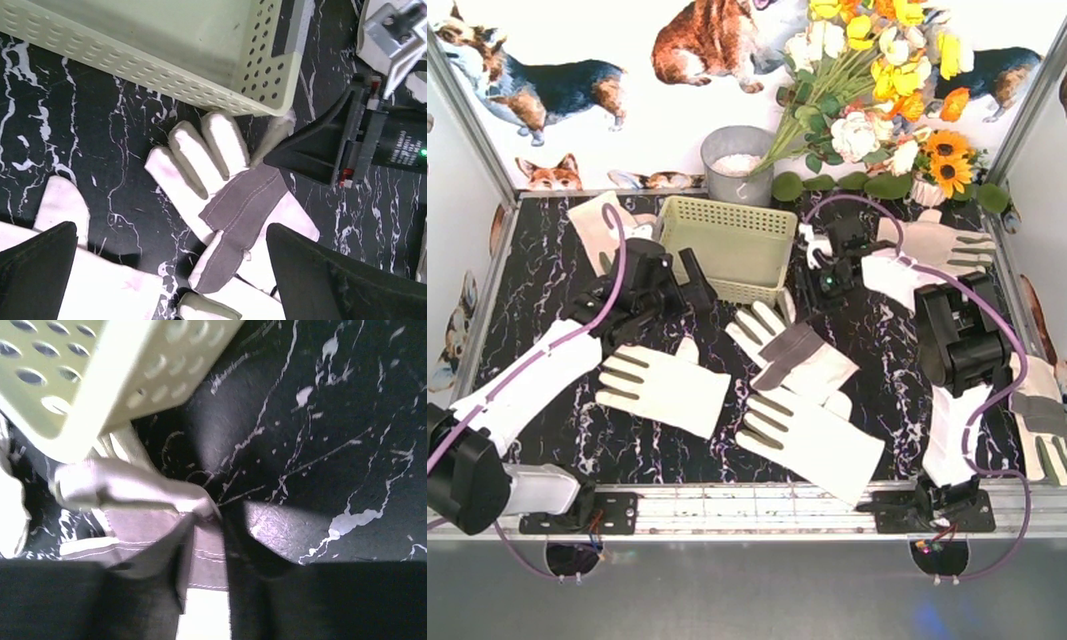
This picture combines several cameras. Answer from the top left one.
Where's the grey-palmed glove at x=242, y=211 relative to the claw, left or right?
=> right
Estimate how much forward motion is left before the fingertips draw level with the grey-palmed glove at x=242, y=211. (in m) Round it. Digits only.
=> 0.13
